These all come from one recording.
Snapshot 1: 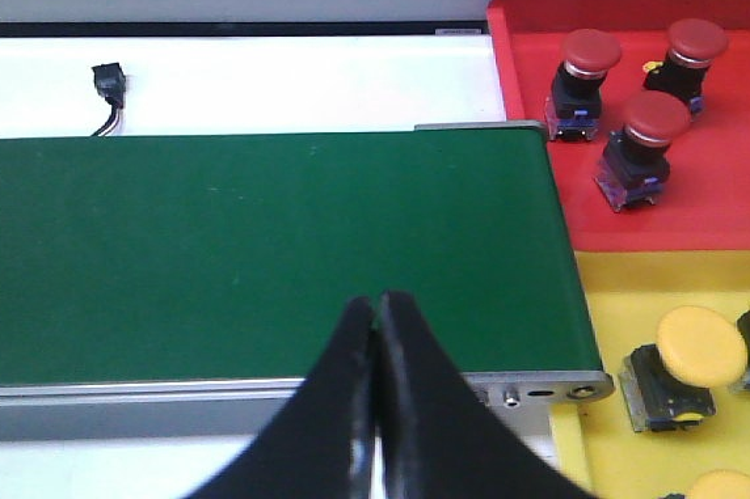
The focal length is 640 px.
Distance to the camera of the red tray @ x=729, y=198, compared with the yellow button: farther.
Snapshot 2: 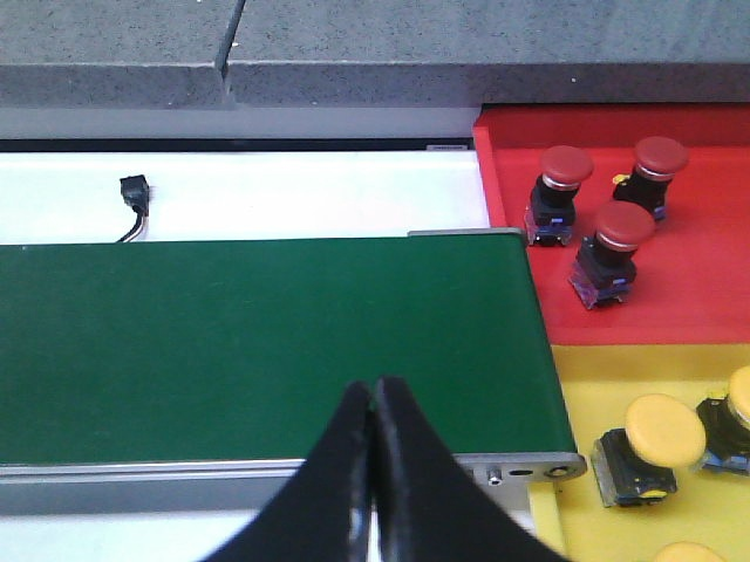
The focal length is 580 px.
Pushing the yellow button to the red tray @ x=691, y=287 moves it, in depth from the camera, farther
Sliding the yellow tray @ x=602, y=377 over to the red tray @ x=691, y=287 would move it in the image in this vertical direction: up.
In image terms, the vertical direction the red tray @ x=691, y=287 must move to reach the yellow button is down.
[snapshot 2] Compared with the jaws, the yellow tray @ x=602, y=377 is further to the right in the image.
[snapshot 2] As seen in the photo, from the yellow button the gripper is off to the left.
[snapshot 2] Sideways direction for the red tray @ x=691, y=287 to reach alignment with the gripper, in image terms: left.
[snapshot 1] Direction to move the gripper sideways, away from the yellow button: left.
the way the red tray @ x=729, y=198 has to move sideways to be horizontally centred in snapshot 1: left.
